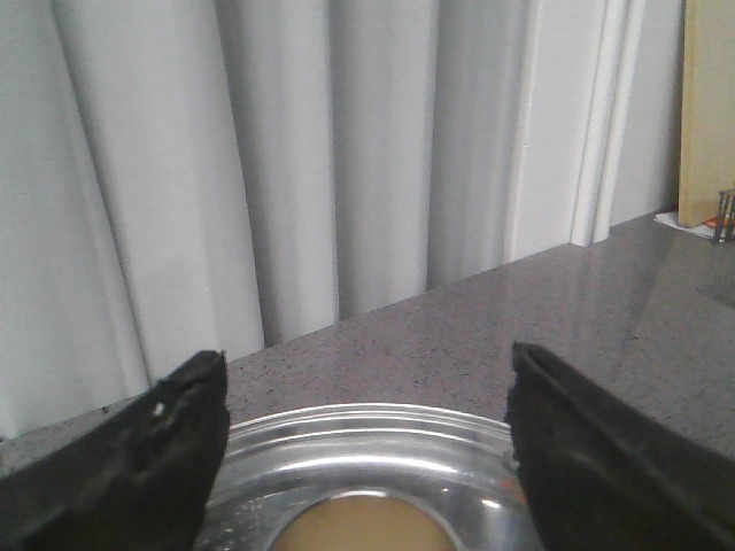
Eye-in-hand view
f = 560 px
depth at the spot at (440, 133) = 63 cm
nearer to lens (the spot at (122, 389) / the spot at (55, 189)) = the spot at (55, 189)
measured distance the spot at (373, 343) to the spot at (122, 389) = 22 cm
nearer the camera, the spot at (114, 285) or the spot at (588, 232) = the spot at (114, 285)
the spot at (373, 343) range from camera = 54 cm
range to the spot at (659, 181) = 89 cm
